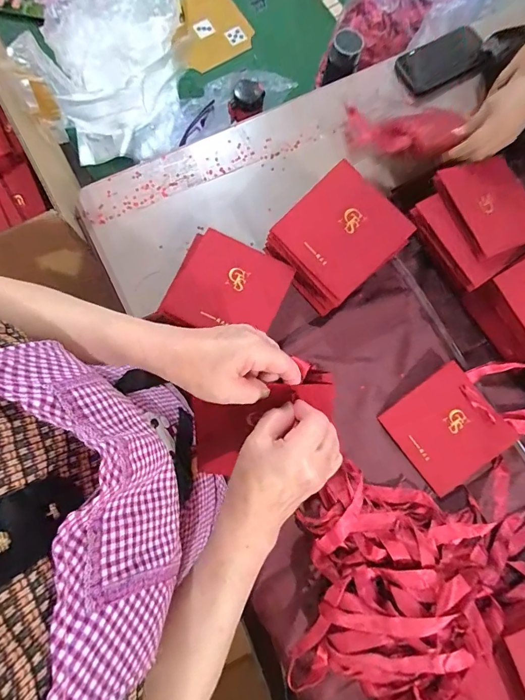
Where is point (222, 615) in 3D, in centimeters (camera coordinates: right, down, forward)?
(-3.2, 20.9, 29.8)

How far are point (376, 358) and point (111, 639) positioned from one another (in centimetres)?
46.9

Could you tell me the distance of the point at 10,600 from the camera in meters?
0.180

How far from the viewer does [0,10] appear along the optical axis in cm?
94.2

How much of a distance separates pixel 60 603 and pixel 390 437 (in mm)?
461

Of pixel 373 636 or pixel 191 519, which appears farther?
pixel 373 636

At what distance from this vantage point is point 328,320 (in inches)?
22.45

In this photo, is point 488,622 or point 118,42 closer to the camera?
point 488,622

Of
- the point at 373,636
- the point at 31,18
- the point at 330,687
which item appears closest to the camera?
the point at 373,636

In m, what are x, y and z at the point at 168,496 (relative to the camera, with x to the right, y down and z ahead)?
(-0.071, 0.111, 0.287)

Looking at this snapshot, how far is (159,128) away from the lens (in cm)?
87.6

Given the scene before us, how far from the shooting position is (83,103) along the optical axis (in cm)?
72.6

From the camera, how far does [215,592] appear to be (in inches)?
11.72

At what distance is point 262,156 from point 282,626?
69.8 centimetres

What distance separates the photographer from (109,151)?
2.886ft

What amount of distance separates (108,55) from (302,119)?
54.8 cm

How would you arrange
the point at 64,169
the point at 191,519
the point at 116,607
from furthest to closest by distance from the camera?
1. the point at 64,169
2. the point at 191,519
3. the point at 116,607

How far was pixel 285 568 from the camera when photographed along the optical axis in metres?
0.511

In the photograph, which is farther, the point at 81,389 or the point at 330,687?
the point at 330,687

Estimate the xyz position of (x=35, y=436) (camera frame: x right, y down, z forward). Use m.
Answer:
(-0.131, 0.050, 0.218)

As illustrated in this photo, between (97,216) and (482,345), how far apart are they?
63.1 cm

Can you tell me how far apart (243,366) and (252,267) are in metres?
0.262

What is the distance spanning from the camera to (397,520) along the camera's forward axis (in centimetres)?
49.5
